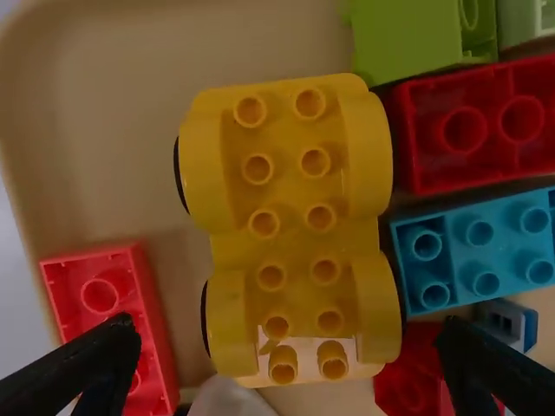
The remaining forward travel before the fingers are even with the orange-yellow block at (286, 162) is 0.9in.
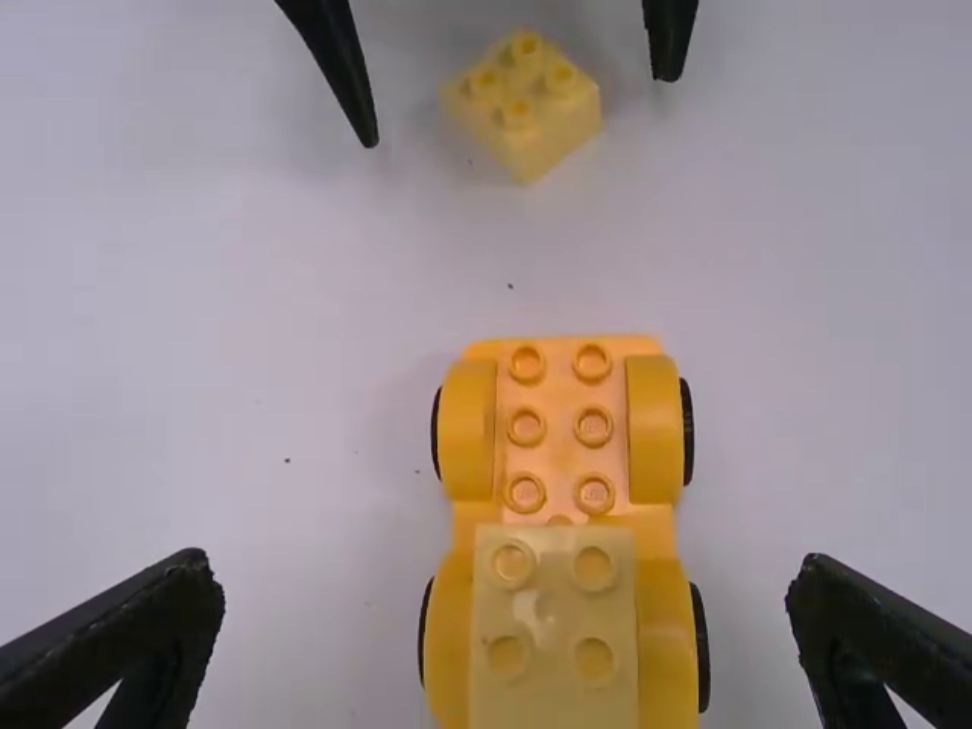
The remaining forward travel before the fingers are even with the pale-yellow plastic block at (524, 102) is 4.9in.
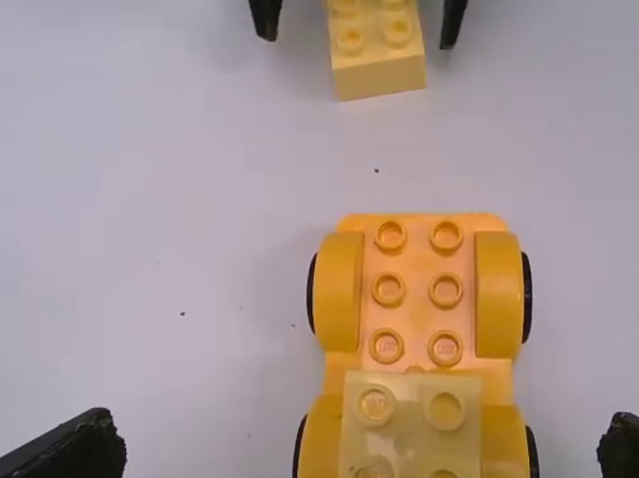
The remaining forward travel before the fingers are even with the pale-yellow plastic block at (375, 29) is 5.0in.
